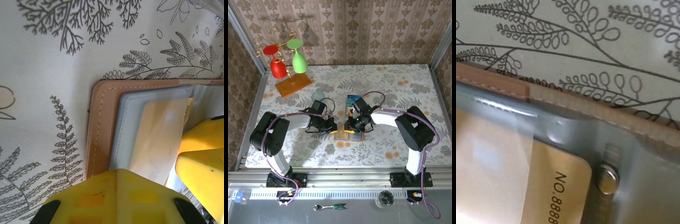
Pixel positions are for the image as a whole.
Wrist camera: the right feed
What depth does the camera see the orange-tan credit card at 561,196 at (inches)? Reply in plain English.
From where the picture was taken, the orange-tan credit card at 561,196 is about 3.1 in away.
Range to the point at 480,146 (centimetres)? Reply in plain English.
Along the camera's viewing axis, the point at 480,146 is 8.9 cm out.
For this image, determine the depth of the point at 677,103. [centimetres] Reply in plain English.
Relative to the camera, the point at 677,103 sits at a depth of 6.8 cm.
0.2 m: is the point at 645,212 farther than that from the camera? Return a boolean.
false
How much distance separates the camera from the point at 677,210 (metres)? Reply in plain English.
The point at 677,210 has a depth from the camera of 0.067 m.
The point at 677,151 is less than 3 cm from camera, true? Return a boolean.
false
